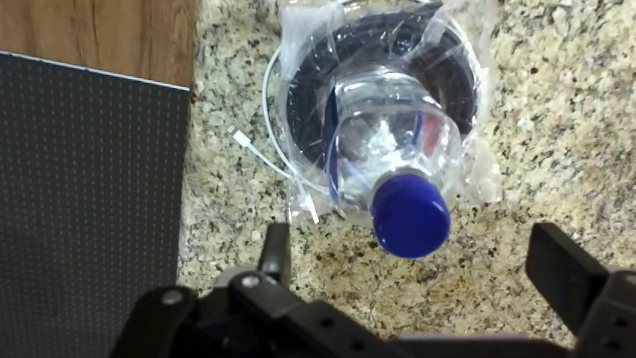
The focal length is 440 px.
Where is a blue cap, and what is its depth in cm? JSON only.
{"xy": [411, 216], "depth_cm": 17.1}
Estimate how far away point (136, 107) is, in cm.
119.4
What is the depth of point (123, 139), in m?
1.236
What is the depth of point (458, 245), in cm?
39.0
